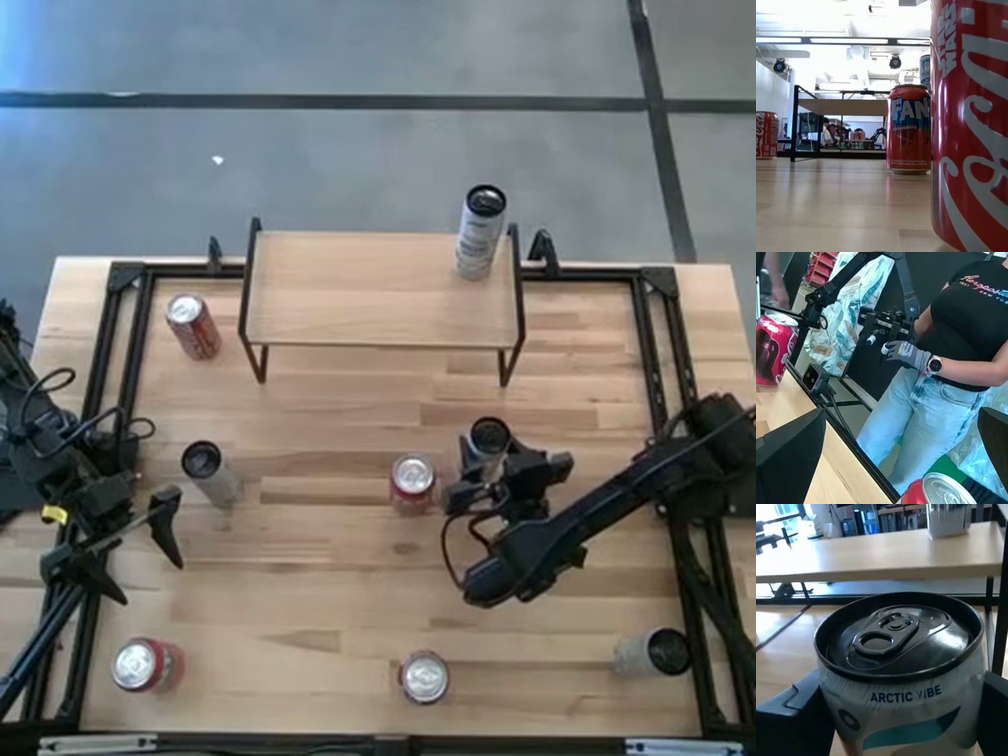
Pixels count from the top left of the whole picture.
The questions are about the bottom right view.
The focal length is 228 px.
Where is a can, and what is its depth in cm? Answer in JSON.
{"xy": [899, 675], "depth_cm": 6.2}
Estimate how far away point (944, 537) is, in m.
0.300
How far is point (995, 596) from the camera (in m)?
0.415
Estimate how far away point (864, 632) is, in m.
0.082
